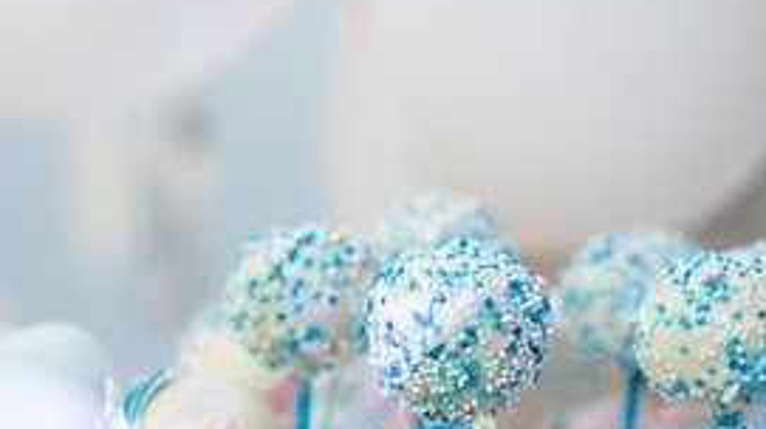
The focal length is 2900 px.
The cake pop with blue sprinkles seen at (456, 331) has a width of 0.036 m.
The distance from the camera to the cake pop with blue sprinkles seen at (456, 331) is 0.532 m.
